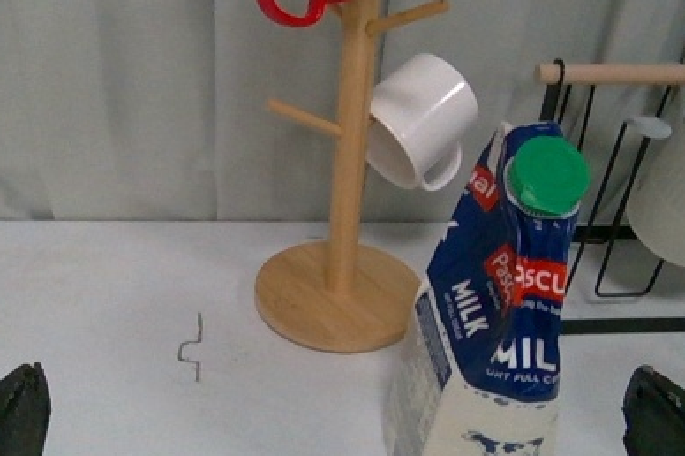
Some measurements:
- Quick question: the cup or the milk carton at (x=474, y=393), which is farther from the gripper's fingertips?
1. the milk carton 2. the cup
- 2. the cup
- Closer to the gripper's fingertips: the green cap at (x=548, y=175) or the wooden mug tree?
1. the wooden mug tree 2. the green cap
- 2. the green cap
